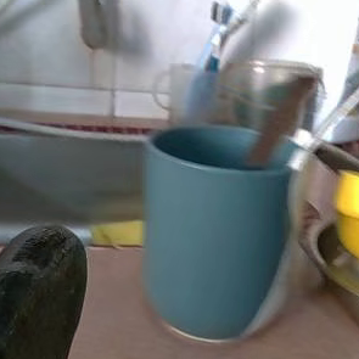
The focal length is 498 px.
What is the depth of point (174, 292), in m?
0.235
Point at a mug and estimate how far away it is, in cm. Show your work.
Position in the image: (213, 233)
Edges: (144, 232), (293, 234)
Size in the image = sqrt((293 - 144)^2 + (234 - 232)^2) = 149 px
Actual size ≈ 7.0 cm
Distance = focal length * actual size / size in the image = 498 * 7.0 / 149 = 23.4 cm
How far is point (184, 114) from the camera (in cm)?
65.3
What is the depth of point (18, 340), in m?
0.067
